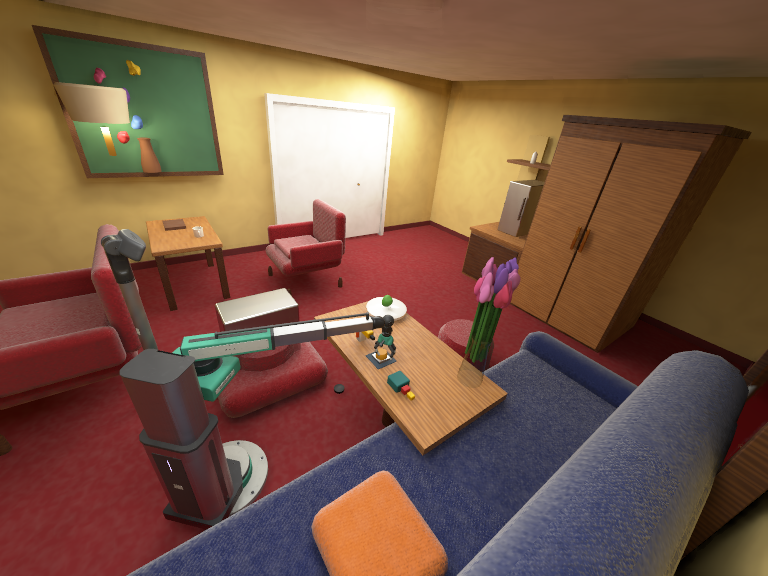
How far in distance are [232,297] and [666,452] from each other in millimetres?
3896

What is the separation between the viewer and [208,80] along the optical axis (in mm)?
3608

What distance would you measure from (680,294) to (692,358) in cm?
306.2

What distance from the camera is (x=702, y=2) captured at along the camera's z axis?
4.980 ft

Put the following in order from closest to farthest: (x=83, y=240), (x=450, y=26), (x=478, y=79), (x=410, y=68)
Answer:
1. (x=450, y=26)
2. (x=83, y=240)
3. (x=410, y=68)
4. (x=478, y=79)

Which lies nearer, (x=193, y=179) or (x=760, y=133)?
(x=760, y=133)

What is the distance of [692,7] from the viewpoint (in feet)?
5.201

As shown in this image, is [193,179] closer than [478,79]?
Yes

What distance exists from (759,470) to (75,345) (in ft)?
10.461

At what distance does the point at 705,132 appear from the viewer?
241.4 cm

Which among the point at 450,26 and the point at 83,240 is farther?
the point at 83,240

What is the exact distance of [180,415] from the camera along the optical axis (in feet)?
4.256

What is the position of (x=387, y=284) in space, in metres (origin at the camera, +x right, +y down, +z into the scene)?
(0.049, -0.049, 4.384)

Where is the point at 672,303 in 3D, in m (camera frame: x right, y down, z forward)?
(3.534, 0.190, 3.839)

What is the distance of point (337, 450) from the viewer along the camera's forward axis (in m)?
2.201

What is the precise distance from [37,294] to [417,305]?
3.466 meters

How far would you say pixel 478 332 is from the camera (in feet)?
5.608

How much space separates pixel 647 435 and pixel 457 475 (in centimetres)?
77.5

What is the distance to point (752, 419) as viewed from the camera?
4.706 ft

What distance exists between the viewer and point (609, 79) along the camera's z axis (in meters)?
3.854

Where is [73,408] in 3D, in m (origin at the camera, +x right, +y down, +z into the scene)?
(-2.283, 0.886, 2.304)

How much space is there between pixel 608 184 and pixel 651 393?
2.426m

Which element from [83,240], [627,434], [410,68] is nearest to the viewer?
[627,434]
